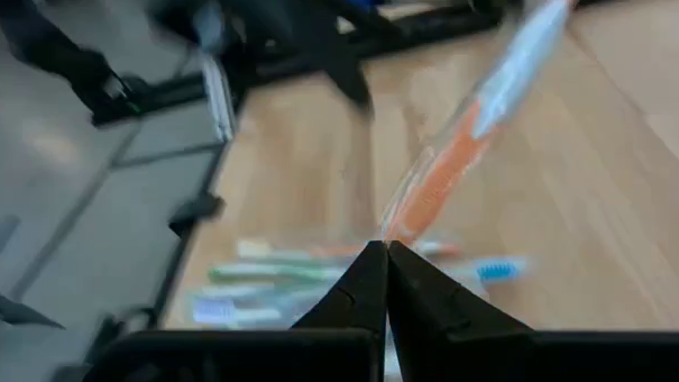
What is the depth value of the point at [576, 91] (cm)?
34.3 cm
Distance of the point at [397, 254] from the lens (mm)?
93 mm
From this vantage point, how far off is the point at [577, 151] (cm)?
29.6 cm
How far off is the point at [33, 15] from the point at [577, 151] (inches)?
27.0 in
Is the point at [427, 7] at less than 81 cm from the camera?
yes
